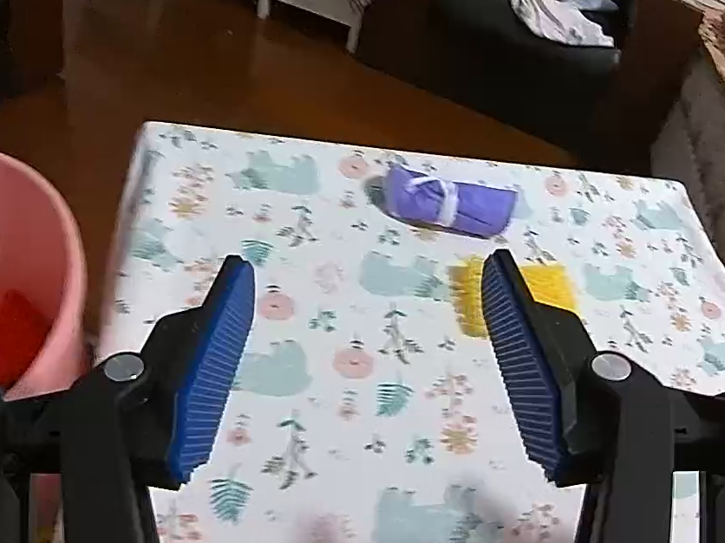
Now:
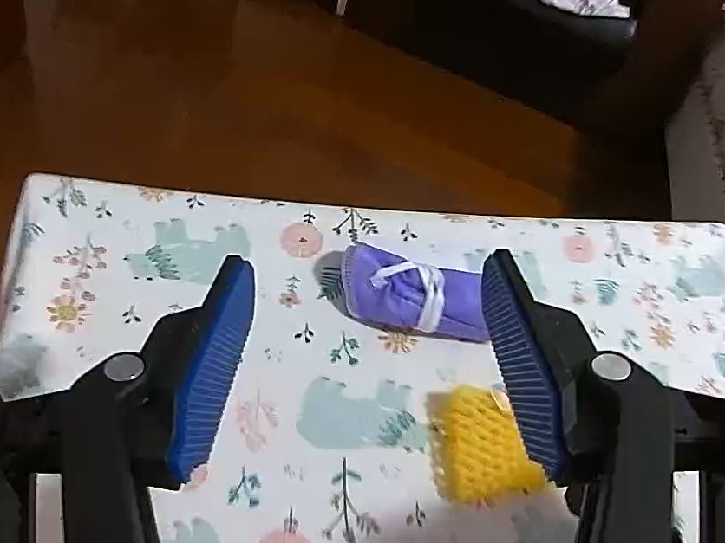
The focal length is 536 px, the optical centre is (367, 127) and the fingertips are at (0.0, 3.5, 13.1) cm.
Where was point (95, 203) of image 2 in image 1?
[201, 140]
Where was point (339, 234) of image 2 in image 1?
[380, 163]
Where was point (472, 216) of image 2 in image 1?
[473, 160]
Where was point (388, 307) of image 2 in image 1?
[418, 205]
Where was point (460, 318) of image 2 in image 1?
[470, 214]
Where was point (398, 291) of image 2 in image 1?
[425, 194]
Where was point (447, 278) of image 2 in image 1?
[460, 187]
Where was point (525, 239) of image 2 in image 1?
[514, 177]
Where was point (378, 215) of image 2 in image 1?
[407, 154]
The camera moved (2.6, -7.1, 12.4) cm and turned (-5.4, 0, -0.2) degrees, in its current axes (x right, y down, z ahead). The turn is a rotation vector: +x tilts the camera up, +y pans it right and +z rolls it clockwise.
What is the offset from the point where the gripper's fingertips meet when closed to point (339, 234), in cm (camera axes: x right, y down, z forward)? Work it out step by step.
Match in image 1: (380, 163)
Lens distortion: small
Without the rotation = (380, 163) rotated by (5.4, 0, 0.2) degrees = (380, 112)
Disparity in y = 112 − 234 = -122 px
Pixels from centre = 112 − 127 = -15 px
Depth = (focal length × move down − pixels from centre × move ahead) / disparity = (536 × (-7.1) − (-15) × 12.4) / (-122) = (-3805.6 − (-186)) / (-122) = -3619.6 / (-122) = 29.7 cm
Right of the camera = (x − centre x) × depth / focal length = (339 − 367) × 29.7 / 536 = -1.6 cm
Down from the camera = (y − centre y) × depth / focal length = (234 − 127) × 29.7 / 536 = 5.9 cm
From the fingertips = (right, down, depth) − fingertips = (-1.6, 5.9, 29.7) − (0.0, 3.5, 13.1) = (-1.6, 2.4, 16.6) cm
Would closing now pinch that exact spot? no
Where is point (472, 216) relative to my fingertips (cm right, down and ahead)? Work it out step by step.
Match in image 1: (473, 160)
Lens distortion: small
Without the rotation = (473, 160) rotated by (5.4, 0, 0.2) degrees = (473, 110)
Disparity in y = 110 − 216 = -106 px
Pixels from centre = 110 − 127 = -17 px
Depth = (focal length × move down − pixels from centre × move ahead) / disparity = (536 × (-7.1) − (-17) × 12.4) / (-106) = (-3805.6 − (-210.8)) / (-106) = -3594.8 / (-106) = 33.9 cm
Right of the camera ≈ 6.8 cm
Down from the camera ≈ 5.8 cm
From the fingertips = (right, down, depth) − fingertips = (6.8, 5.8, 33.9) − (0.0, 3.5, 13.1) = (6.8, 2.3, 20.8) cm
Would closing now pinch that exact spot? no
